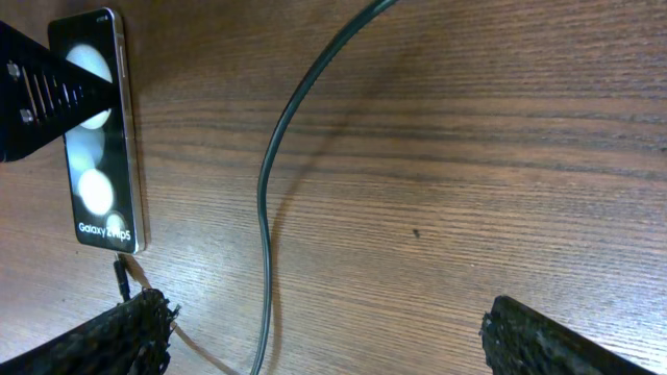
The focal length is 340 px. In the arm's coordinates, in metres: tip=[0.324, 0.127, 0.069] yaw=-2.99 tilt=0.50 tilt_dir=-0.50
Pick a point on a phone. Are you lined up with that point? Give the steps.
Phone: at (87, 35)
Where the gripper would land: (394, 239)
Error right in the image ≈ -0.208 m
Error up in the image ≈ 0.116 m
Image right, in the arm's axes = (cos(yaw), sin(yaw)) = (cos(-2.99), sin(-2.99)) = (-0.989, -0.151)
Image up, in the arm's axes = (-sin(yaw), cos(yaw)) = (0.151, -0.989)
Move = error right · image right + error up · image up = -0.208 · (-0.989, -0.151) + 0.116 · (0.151, -0.989) = (0.223, -0.083) m
Goal = tip + move = (0.324, 0.127) + (0.223, -0.083) = (0.547, 0.044) m
Length of the move = √(0.223² + (-0.083)²) = 0.238 m
Lined up (within 0.02 m)? 0.238 ≥ 0.02, so no
